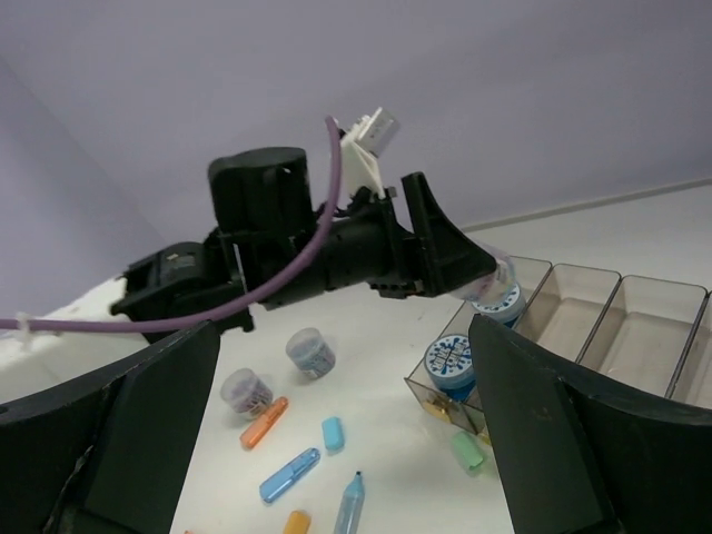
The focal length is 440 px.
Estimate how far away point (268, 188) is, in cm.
29.2
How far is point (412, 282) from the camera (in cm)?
35.7
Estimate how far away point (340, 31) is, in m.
0.640
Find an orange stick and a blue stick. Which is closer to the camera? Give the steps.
Orange stick: at (264, 422), depth: about 62.6 cm
Blue stick: at (289, 474), depth: about 54.0 cm
Comparison: 54.0 < 62.6
Closer to the camera: blue stick
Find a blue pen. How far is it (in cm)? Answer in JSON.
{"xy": [350, 506], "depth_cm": 47.4}
